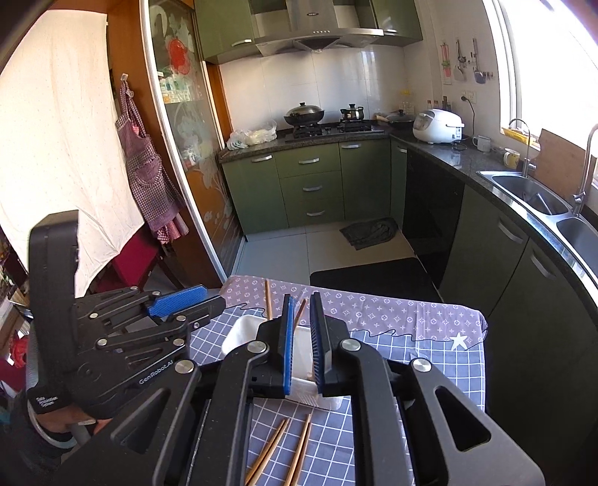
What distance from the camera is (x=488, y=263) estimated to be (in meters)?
0.667

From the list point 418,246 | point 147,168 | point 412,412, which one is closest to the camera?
point 412,412

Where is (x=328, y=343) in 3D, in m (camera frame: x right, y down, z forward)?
(0.012, 0.036, 0.081)

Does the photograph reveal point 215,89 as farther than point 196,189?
Yes

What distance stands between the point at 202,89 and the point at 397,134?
4.817 feet

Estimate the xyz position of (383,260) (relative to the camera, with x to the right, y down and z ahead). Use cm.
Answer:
(62.2, 9.6, 157.9)

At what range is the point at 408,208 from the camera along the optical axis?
57.51 inches

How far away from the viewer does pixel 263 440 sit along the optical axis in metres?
0.260

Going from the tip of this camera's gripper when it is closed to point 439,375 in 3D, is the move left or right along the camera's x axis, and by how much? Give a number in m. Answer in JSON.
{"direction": "right", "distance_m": 0.046}

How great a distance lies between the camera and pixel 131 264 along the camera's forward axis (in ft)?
3.564

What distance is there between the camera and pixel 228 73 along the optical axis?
5.188ft

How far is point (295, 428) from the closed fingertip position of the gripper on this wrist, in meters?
0.283

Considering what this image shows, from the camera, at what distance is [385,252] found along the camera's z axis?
1.637 m

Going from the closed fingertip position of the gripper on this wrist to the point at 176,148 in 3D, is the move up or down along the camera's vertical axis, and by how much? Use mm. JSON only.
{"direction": "up", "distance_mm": 546}

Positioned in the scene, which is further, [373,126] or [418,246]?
[373,126]

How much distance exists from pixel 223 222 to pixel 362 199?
1104 millimetres

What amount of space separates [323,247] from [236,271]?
2.309 feet

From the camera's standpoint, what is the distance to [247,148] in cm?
165.0

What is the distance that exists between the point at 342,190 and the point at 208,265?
114.0cm

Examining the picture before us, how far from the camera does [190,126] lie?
1196 mm

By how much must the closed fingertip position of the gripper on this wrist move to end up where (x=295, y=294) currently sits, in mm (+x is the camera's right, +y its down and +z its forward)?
(-4, 70, 379)

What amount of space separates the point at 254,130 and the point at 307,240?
1.139 m

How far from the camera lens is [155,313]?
0.153 m

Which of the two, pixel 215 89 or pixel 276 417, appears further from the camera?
pixel 215 89

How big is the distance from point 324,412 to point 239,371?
0.318 m

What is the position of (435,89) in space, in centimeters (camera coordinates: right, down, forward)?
(110.3, -124.7, 126.1)

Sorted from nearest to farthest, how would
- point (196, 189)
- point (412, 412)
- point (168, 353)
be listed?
1. point (412, 412)
2. point (168, 353)
3. point (196, 189)
